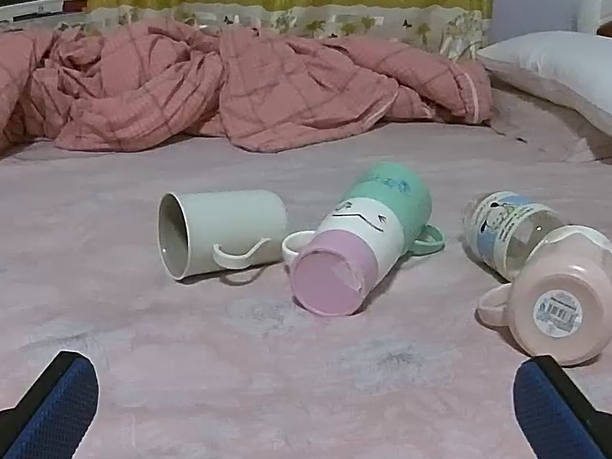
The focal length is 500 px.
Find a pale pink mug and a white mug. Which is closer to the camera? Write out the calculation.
Pale pink mug: at (566, 306), depth ≈ 29.3 cm
White mug: at (220, 234), depth ≈ 44.1 cm
Depths: 29.3 < 44.1
Closer: pale pink mug
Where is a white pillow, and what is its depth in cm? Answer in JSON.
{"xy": [610, 84], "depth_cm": 84.9}
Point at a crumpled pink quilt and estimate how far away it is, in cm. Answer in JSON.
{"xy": [176, 88], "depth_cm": 105.8}
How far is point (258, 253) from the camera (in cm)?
45.8
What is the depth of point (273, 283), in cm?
44.9
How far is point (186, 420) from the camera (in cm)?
26.3
